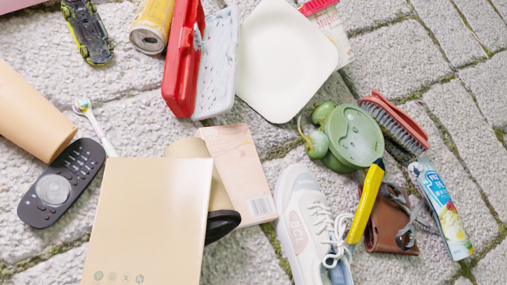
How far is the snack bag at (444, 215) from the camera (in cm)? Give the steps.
Edges: (417, 158), (465, 257)
Physical size parallel to the image plane: about 19.8 cm
Apparent size = sqrt((465 - 417)^2 + (257 - 158)^2) = 110 px
Focal length: about 450 px
Depth = focal length * physical size / apparent size = 450 * 19.8 / 110 = 81.0 cm
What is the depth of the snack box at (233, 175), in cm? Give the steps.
Edges: (218, 126), (253, 225)
Physical size parallel to the image plane: about 15.7 cm
Apparent size = sqrt((253 - 218)^2 + (225 - 126)^2) = 105 px
Depth = focal length * physical size / apparent size = 450 * 15.7 / 105 = 67.3 cm
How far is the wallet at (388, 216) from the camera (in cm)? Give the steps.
Edges: (397, 186), (397, 254)
Physical size parallel to the image plane: about 11.6 cm
Apparent size = 254 - 186 = 68 px
Depth = focal length * physical size / apparent size = 450 * 11.6 / 68 = 76.8 cm
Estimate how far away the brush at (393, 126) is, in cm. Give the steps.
Edges: (362, 97), (419, 155)
Physical size parallel to the image plane: about 14.9 cm
Apparent size = sqrt((419 - 362)^2 + (155 - 97)^2) = 81 px
Depth = focal length * physical size / apparent size = 450 * 14.9 / 81 = 82.8 cm
